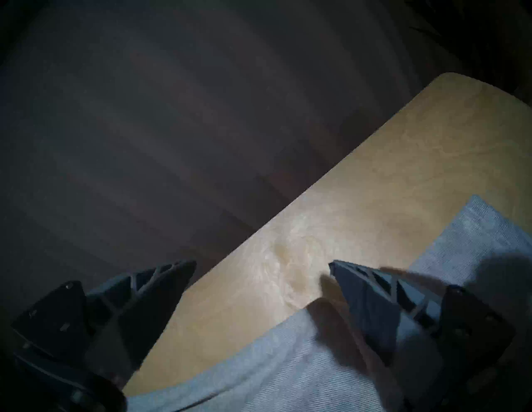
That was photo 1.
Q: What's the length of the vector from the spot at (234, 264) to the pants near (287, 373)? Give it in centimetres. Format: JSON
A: {"estimate_cm": 16.1}
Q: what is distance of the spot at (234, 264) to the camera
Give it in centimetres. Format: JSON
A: {"estimate_cm": 28.8}
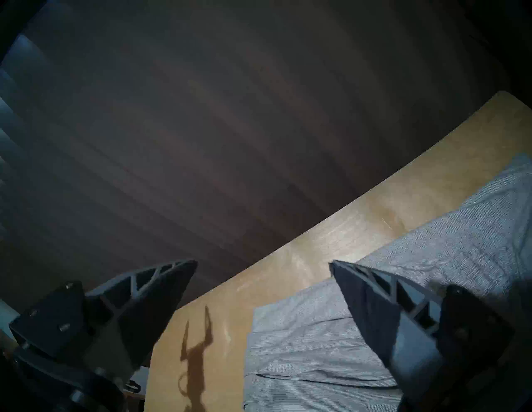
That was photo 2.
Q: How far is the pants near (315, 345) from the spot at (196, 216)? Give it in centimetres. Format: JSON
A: {"estimate_cm": 91.9}
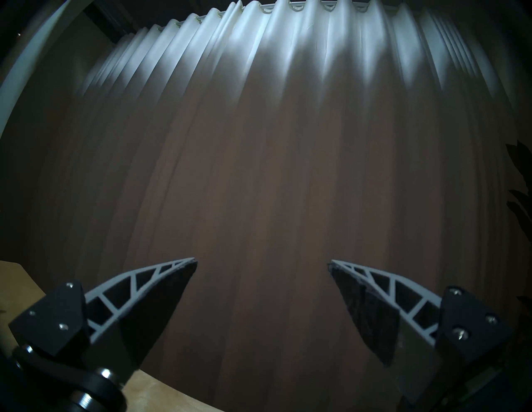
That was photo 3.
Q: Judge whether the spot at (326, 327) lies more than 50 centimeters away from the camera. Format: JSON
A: {"estimate": true}
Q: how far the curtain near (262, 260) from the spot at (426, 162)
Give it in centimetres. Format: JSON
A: {"estimate_cm": 76.4}
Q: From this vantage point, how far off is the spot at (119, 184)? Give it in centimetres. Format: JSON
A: {"estimate_cm": 107.6}
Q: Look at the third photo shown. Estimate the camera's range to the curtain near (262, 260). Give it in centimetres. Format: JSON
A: {"estimate_cm": 78.4}
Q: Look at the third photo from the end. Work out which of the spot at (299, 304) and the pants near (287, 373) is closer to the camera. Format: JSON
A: {"estimate": "pants near (287, 373)"}
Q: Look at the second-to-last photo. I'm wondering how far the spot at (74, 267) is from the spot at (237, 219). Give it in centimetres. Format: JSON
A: {"estimate_cm": 149.0}
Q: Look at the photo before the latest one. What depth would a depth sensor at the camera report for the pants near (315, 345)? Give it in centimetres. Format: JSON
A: {"estimate_cm": 27.5}
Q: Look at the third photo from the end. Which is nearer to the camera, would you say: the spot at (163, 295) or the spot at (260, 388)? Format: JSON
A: {"estimate": "spot at (163, 295)"}
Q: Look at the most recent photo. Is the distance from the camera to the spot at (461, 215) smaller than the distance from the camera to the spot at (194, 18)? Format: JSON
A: {"estimate": true}
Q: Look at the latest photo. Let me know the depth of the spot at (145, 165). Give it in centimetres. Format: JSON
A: {"estimate_cm": 105.8}
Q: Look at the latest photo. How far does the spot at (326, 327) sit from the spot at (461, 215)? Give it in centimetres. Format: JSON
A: {"estimate_cm": 66.6}
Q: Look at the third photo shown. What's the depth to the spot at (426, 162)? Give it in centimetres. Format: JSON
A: {"estimate_cm": 72.9}
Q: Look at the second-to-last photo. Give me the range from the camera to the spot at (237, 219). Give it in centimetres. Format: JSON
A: {"estimate_cm": 110.0}
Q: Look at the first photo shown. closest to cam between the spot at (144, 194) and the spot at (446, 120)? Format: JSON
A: {"estimate": "spot at (446, 120)"}
